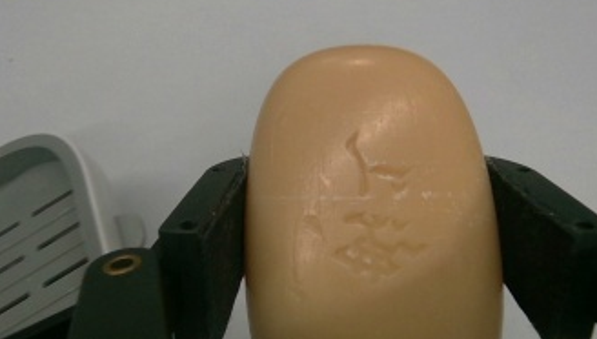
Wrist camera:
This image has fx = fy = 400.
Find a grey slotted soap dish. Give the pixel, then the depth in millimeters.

column 20, row 217, 175 mm

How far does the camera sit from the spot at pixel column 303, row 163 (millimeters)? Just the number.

80

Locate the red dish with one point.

Can't see any red dish

